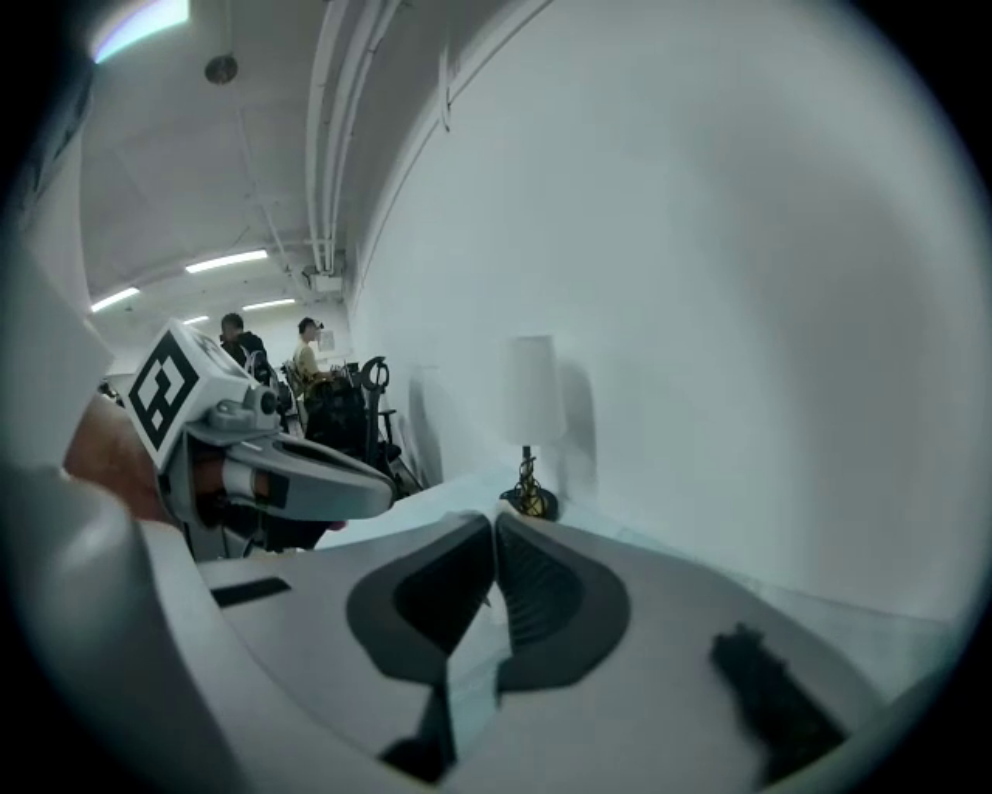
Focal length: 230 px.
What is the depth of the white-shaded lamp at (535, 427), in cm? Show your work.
Actual span ≈ 11.2 cm
Opposite edges: (499, 429), (564, 427)
Span in the image = √((564 − 499)² + (429 − 427)²) = 65 px
Depth = focal length × actual span / span in the image = 230 × 11.2 / 65 = 39.6 cm
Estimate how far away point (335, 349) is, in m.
4.527
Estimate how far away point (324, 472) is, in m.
0.114
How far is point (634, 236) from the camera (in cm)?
30.0
